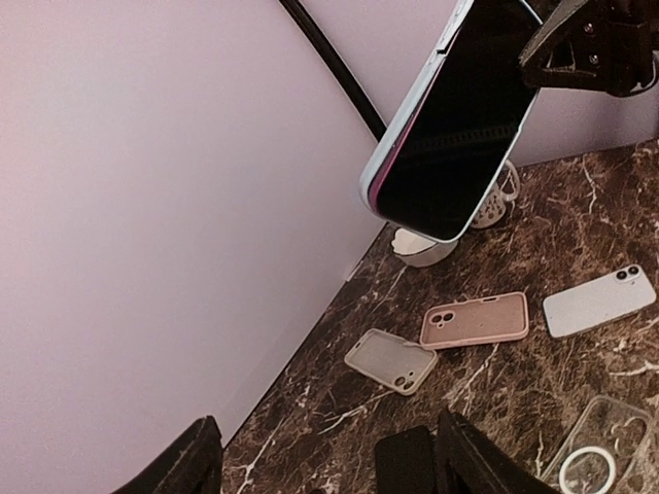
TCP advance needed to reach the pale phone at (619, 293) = 20.7 cm.
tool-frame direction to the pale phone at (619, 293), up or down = Down.
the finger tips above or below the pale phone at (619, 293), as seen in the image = Below.
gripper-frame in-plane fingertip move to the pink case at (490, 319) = Right: 22.3 cm, then down: 17.5 cm.
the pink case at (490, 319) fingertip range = 40.8 cm.
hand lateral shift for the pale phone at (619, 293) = Right: 35.5 cm.
